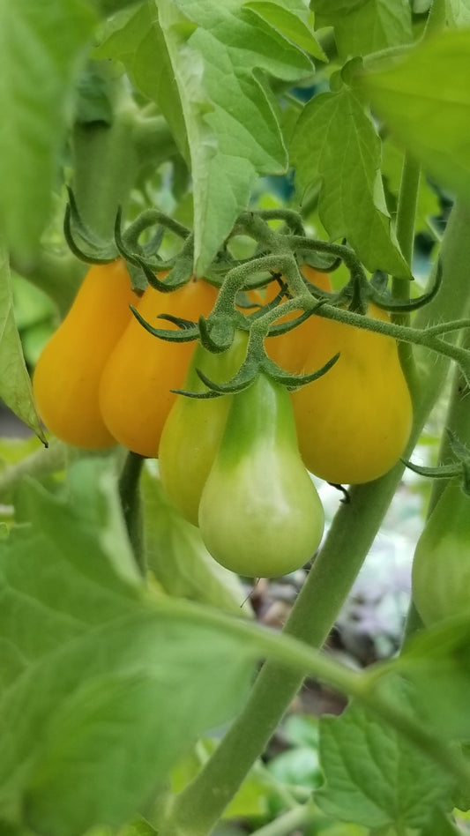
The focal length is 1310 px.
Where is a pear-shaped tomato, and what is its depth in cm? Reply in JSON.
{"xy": [261, 489], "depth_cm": 26.4}
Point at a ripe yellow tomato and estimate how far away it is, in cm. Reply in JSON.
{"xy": [84, 358], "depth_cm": 32.8}
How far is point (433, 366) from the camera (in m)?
0.327
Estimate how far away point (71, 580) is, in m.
0.228
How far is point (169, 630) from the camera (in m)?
0.216
